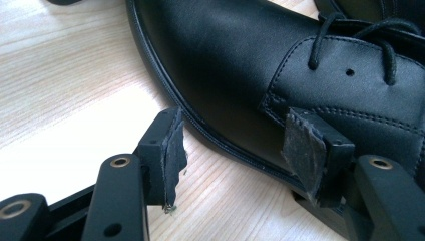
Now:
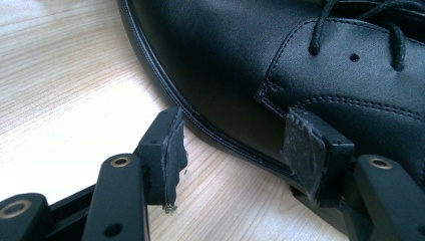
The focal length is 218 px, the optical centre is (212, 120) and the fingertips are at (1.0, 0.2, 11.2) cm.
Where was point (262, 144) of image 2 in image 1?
[265, 151]
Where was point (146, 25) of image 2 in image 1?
[156, 39]
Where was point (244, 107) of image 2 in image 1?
[247, 117]
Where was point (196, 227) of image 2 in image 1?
[202, 230]
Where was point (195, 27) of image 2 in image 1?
[202, 42]
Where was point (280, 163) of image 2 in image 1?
[281, 169]
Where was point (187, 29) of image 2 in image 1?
[195, 44]
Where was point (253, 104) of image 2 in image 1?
[256, 115]
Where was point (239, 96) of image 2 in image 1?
[243, 106]
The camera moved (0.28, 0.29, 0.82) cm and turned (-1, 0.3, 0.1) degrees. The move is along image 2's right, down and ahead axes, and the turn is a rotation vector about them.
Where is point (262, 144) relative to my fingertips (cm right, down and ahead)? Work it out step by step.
Same point in image 1: (265, 151)
Lens distortion: small
Without the rotation = (265, 151) rotated by (1, -0.3, -0.1) degrees = (264, 147)
Shift in y = 147 - 144 = 3 px, too small to triangulate
Estimated depth ≈ 11.8 cm
Right of the camera = (x - centre x) * depth / focal length = (262 - 212) * 11.8 / 218 = 2.7 cm
Down from the camera = (y - centre y) * depth / focal length = (144 - 120) * 11.8 / 218 = 1.3 cm
Offset = (right, down, depth) - fingertips = (2.7, 1.3, 11.8) - (1.0, 0.2, 11.2) = (1.7, 1.1, 0.6) cm
If I closed now, would that point be between the fingertips? maybe
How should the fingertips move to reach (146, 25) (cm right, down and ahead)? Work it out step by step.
Same point in image 1: (156, 39)
Lens distortion: small
Without the rotation = (156, 39) rotated by (1, -0.3, -0.1) degrees = (154, 35)
Shift in y = 35 - 25 = 10 px
Pixels from centre = 35 - 120 = -85 px
Depth = (focal length * move down - pixels from centre * move ahead) / shift = (218 * 0.29 - (-85) * 0.82) / 10 = (63.22 - (-69.7)) / 10 = 132.92 / 10 = 13.3 cm
Right of the camera = (x - centre x) * depth / focal length = (146 - 212) * 13.3 / 218 = -4.0 cm
Down from the camera = (y - centre y) * depth / focal length = (25 - 120) * 13.3 / 218 = -5.8 cm
Offset = (right, down, depth) - fingertips = (-4.0, -5.8, 13.3) - (1.0, 0.2, 11.2) = (-5.0, -6.0, 2.1) cm
If I closed now, would that point be between the fingertips? no
